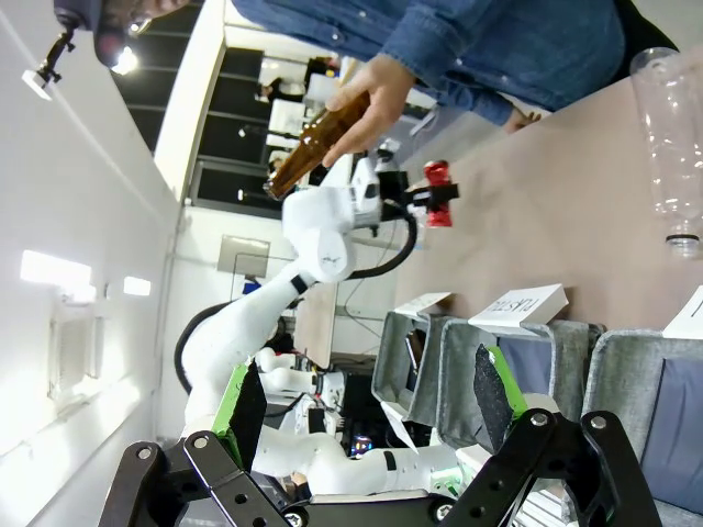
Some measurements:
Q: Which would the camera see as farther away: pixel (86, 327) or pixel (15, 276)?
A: pixel (86, 327)
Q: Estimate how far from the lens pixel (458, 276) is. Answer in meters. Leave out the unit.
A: 0.85
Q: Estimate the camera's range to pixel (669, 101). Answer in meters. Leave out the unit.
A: 0.34
